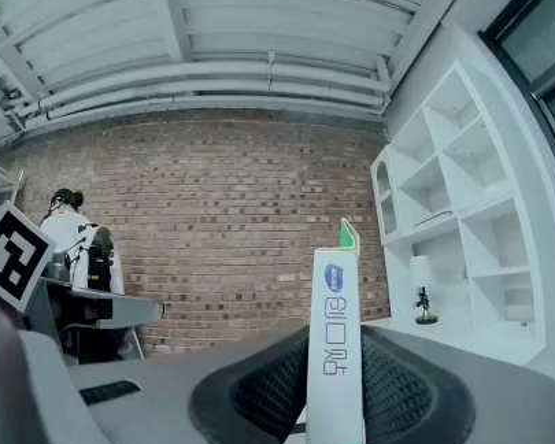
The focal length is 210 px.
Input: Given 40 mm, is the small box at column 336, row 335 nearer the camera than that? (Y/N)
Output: N
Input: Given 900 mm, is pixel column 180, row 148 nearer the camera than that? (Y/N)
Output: N
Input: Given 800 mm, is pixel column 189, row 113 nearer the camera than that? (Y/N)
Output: N
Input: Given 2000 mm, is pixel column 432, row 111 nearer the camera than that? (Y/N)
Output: Y
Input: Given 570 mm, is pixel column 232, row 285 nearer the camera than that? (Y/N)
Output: N
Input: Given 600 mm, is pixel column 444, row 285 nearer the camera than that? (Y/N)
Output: N
